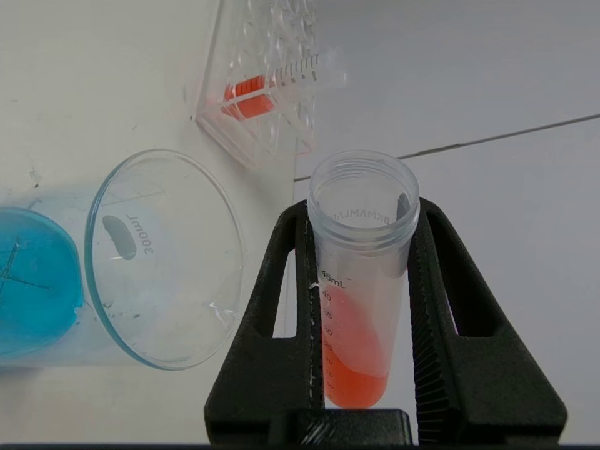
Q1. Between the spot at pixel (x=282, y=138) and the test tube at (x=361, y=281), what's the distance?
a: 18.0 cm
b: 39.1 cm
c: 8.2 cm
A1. b

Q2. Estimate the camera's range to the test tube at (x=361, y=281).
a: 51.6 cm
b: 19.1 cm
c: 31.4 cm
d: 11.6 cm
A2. d

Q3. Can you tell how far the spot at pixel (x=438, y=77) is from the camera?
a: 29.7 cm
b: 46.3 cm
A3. b

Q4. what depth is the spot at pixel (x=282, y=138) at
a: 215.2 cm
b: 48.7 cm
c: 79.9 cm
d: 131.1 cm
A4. b

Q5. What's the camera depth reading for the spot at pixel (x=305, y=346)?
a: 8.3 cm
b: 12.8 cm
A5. a

